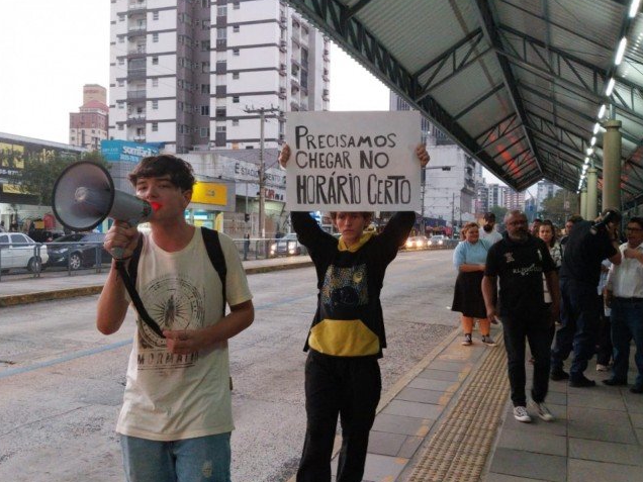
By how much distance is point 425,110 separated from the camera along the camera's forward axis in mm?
14512

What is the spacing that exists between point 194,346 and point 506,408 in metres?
4.10

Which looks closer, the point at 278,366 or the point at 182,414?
the point at 182,414

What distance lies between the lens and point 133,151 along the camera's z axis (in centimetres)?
4096

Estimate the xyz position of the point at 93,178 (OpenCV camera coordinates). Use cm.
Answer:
(-78, -21, 208)

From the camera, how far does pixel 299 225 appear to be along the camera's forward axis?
11.7 feet

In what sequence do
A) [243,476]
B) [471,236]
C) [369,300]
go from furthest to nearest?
1. [471,236]
2. [243,476]
3. [369,300]

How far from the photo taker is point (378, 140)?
370 centimetres

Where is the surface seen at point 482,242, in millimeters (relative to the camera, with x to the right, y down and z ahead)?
(2328, 15, 8848)

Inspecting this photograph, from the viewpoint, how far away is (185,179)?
2.39m

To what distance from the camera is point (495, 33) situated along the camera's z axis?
12035mm

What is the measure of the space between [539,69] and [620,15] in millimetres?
2596

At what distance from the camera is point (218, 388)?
237 centimetres

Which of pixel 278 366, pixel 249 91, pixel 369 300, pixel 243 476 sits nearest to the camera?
pixel 369 300

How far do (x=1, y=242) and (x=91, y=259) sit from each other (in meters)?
2.97

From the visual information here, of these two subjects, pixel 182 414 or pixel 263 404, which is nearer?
pixel 182 414

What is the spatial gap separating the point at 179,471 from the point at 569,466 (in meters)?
3.05

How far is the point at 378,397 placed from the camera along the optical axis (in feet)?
11.0

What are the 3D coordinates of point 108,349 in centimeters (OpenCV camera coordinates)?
(-284, 145, 818)

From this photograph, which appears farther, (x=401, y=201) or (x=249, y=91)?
(x=249, y=91)

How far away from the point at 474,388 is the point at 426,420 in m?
1.31

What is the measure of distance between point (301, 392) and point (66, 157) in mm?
34349

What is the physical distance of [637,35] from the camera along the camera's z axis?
29.9 feet
